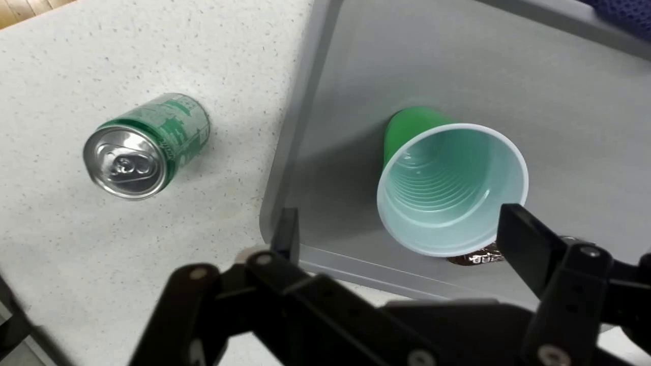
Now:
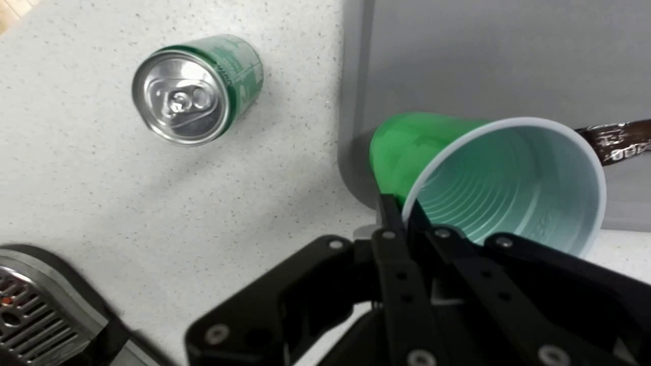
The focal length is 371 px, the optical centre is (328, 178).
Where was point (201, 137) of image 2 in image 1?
[140, 193]
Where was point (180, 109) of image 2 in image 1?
[123, 170]
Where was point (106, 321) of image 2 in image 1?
[9, 314]
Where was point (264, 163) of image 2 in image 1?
[196, 203]
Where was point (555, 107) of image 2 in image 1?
hidden
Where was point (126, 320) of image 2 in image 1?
[31, 315]
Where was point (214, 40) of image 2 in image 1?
[167, 109]
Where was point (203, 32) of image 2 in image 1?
[164, 86]
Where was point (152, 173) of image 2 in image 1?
[89, 189]
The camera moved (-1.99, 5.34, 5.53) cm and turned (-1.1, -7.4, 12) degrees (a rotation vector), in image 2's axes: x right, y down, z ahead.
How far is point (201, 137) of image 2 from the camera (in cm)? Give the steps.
In image 1: (140, 193)
Lens distortion: small
Without the rotation = (140, 193) rotated by (1.1, 7.4, -12) degrees = (203, 217)
Shift in y = 217 - 137 = 80 px
Pixels from centre = 217 - 178 = 39 px
Depth = (focal length * move down - pixels from centre * move ahead) / shift = (371 * 5.34 - 39 * 5.53) / 80 = (1981.14 - 215.67) / 80 = 1765.47 / 80 = 22.1 cm
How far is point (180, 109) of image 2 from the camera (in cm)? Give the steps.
In image 1: (123, 170)
Lens distortion: small
Without the rotation = (123, 170) rotated by (1.1, 7.4, -12) degrees = (183, 199)
Shift in y = 199 - 109 = 90 px
Pixels from centre = 199 - 178 = 21 px
Depth = (focal length * move down - pixels from centre * move ahead) / shift = (371 * 5.34 - 21 * 5.53) / 90 = (1981.14 - 116.13) / 90 = 1865.01 / 90 = 20.7 cm
